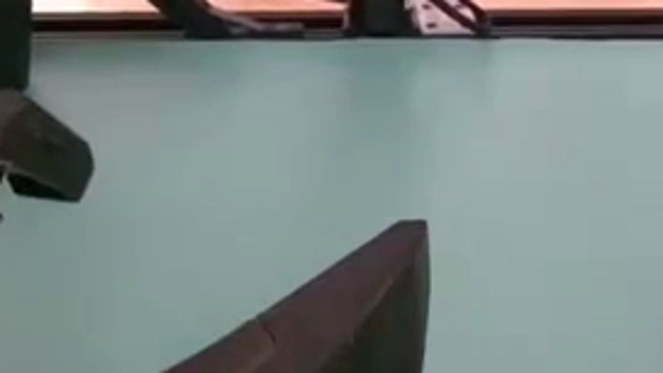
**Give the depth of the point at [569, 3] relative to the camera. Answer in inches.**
29.2

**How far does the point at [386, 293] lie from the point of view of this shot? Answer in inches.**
3.3

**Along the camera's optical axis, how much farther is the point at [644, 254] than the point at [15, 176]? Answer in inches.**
4.6

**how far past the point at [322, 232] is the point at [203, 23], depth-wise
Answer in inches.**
9.3

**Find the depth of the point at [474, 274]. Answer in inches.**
15.9

